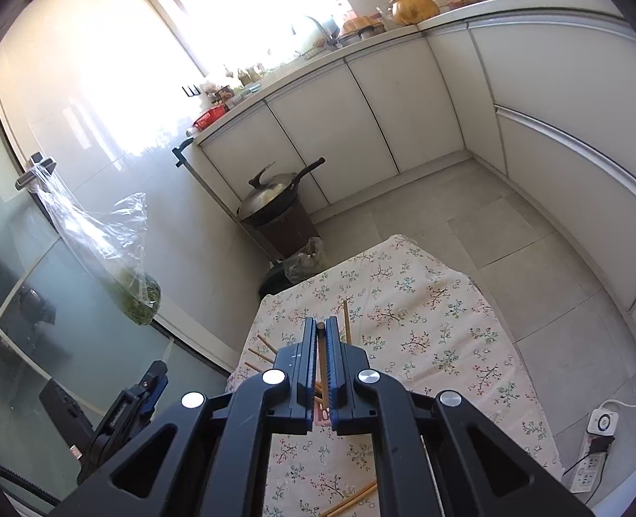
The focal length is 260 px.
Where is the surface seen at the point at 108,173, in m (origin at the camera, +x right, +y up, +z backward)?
(-0.655, 0.269, -0.586)

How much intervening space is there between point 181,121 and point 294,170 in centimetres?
65.8

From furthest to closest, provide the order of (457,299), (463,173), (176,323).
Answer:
(463,173) > (176,323) > (457,299)

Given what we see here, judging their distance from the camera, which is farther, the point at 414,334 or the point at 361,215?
the point at 361,215

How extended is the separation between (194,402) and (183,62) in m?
2.00

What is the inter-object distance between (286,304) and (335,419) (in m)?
0.65

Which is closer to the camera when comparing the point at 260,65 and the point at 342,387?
the point at 342,387

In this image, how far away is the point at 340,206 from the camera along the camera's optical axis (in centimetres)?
140.5

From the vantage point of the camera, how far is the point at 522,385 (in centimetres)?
27.9

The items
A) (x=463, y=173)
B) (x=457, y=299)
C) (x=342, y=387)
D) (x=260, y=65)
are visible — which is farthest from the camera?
(x=260, y=65)

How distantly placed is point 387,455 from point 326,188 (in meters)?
1.34

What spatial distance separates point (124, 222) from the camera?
0.39 metres

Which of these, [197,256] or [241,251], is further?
[241,251]

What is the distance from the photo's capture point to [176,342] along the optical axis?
22.00 inches

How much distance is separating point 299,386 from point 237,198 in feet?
4.57

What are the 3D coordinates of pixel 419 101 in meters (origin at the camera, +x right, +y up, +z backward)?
(0.479, 0.747, -1.003)

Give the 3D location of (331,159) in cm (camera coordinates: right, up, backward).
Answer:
(6.6, 48.8, -122.1)

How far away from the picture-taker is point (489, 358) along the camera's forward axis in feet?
1.14

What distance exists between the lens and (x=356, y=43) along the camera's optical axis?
0.84 m

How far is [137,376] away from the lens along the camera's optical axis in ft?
1.37

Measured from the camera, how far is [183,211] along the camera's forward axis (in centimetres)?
90.8

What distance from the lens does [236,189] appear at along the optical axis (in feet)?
4.25

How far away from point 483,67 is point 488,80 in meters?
0.05
